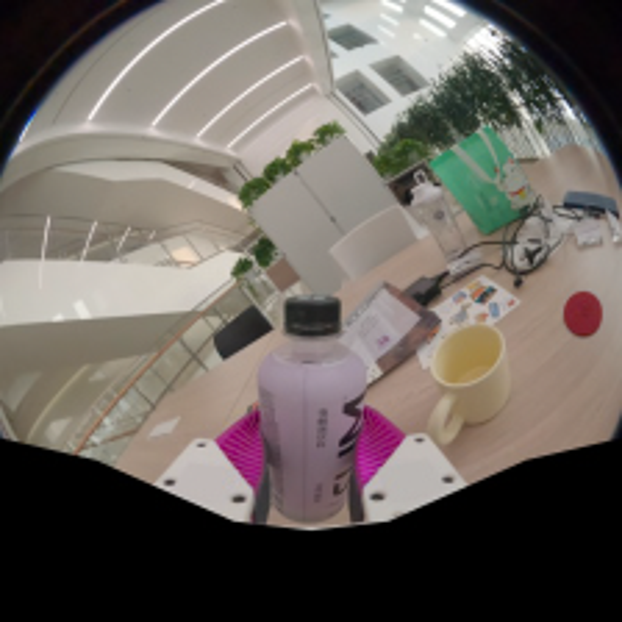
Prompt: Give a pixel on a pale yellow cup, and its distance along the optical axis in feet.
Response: x=467, y=370, 1 ft

